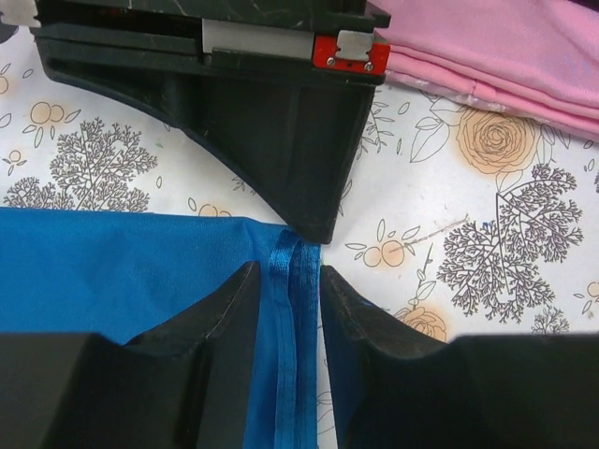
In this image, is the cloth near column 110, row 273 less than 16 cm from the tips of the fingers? yep
